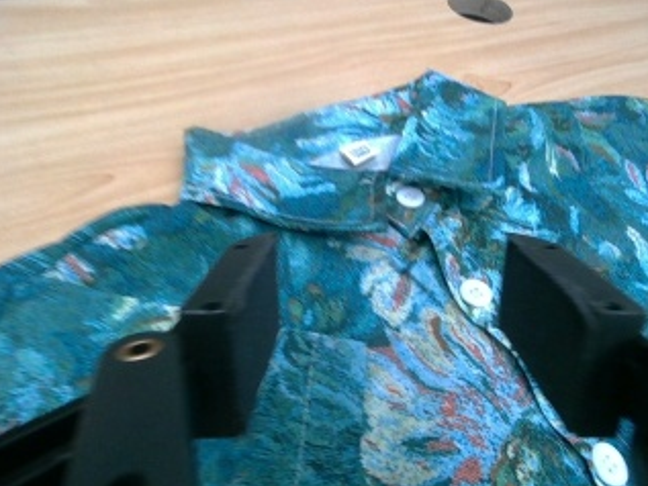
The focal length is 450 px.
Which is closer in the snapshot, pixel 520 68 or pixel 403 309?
pixel 403 309

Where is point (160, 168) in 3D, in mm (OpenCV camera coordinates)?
(-74, -34, 206)

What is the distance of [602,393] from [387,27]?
28.5 centimetres

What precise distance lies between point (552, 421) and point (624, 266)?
8.8cm

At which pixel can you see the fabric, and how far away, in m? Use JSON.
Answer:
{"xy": [546, 172], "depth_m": 0.219}

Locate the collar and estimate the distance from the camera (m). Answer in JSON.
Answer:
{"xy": [324, 160], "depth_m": 0.211}

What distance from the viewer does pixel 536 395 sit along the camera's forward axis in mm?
144

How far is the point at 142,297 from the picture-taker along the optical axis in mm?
161

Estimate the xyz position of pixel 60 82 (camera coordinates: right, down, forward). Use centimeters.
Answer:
(-13.7, -8.4, 23.7)

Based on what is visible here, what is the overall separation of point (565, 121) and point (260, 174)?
160mm

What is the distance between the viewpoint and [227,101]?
0.783 ft

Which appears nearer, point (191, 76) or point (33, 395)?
point (33, 395)

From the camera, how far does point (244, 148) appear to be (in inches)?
7.81

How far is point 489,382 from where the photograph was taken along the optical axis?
146 millimetres

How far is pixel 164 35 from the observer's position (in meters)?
0.271

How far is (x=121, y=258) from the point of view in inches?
6.42

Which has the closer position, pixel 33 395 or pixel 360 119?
pixel 33 395

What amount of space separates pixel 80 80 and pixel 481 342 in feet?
0.773

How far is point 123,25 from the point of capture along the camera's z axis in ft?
0.900
